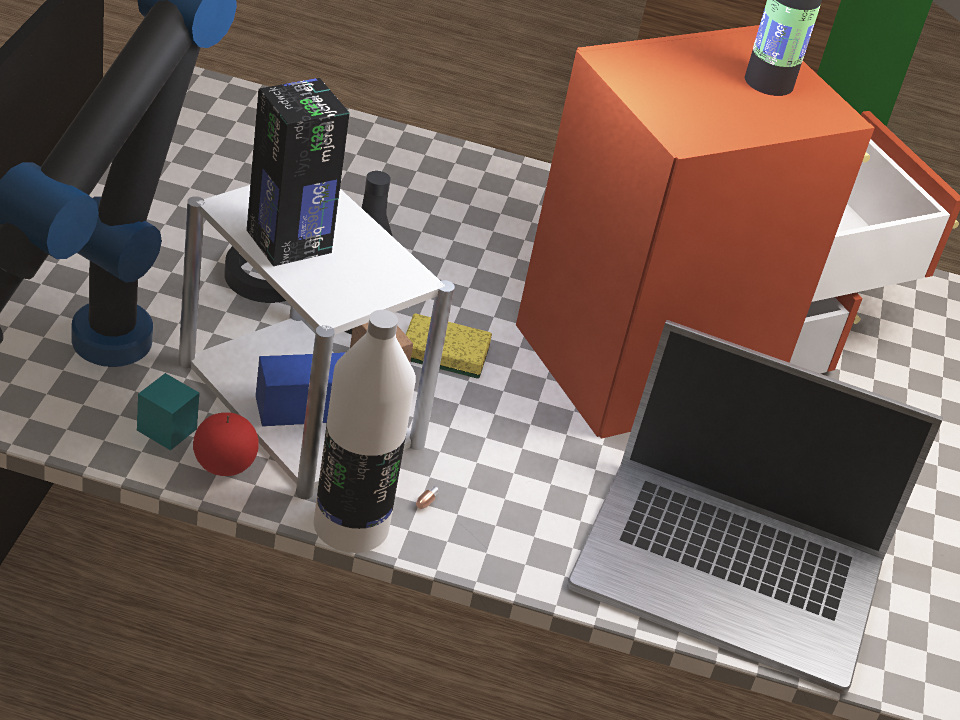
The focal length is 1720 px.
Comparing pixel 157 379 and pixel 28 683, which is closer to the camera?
pixel 157 379

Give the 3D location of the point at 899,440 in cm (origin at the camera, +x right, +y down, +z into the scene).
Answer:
(48.5, 9.3, 199.1)

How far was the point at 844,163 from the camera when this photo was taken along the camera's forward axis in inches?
79.85

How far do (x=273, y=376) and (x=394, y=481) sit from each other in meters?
0.229

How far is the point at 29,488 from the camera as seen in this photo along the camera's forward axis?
2.951 meters

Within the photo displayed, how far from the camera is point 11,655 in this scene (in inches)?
109.34

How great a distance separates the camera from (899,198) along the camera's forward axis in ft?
7.507

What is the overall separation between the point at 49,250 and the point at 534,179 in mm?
962

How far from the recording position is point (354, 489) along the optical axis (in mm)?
1891

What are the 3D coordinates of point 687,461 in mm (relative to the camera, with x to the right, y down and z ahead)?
(252, 123, 2092)

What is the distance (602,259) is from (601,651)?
1100 millimetres

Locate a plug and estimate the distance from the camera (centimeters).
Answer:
(427, 498), 202.0 centimeters

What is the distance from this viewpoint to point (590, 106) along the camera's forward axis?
203.3 cm

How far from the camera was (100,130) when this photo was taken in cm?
184.0

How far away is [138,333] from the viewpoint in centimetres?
212.9

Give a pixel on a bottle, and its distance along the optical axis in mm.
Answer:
[364, 439], 1842 mm

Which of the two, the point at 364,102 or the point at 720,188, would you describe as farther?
the point at 364,102

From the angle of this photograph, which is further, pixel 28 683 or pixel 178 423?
pixel 28 683

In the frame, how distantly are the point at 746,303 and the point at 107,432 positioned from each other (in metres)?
0.790
